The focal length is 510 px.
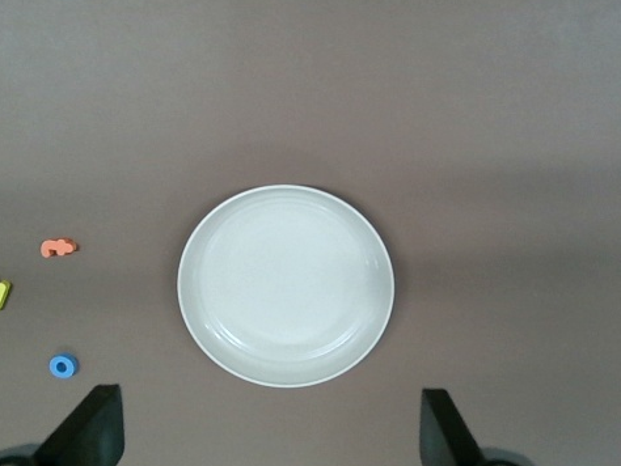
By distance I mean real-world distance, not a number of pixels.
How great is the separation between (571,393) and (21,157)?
58.4cm

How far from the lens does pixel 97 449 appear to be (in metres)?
0.13

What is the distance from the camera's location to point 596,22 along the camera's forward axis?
42.4 cm

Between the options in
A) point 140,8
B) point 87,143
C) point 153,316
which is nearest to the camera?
point 140,8

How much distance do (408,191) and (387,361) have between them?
174 mm

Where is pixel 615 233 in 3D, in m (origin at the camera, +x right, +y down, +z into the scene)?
(0.286, 0.001, 0.473)

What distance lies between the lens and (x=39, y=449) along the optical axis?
11.6 centimetres

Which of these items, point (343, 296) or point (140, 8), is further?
point (343, 296)

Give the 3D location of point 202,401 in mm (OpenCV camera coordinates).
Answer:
(-112, 174, 528)

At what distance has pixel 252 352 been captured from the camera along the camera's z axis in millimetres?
502

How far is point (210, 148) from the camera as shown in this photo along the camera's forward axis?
1.504 feet

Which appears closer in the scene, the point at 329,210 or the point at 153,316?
the point at 329,210

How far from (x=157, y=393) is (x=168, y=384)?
16 mm

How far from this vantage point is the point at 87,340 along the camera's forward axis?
0.51m

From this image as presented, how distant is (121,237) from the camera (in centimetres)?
48.2

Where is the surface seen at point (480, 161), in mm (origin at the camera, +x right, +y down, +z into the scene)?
(154, -65, 457)

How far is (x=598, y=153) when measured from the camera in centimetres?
45.3

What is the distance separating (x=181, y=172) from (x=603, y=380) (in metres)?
0.46

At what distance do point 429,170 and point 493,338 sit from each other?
182 mm

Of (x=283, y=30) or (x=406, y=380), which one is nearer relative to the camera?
(x=283, y=30)

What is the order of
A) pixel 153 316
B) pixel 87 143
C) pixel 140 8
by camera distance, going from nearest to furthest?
pixel 140 8 → pixel 87 143 → pixel 153 316

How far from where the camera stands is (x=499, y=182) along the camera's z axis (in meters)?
0.46

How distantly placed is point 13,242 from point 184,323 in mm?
181
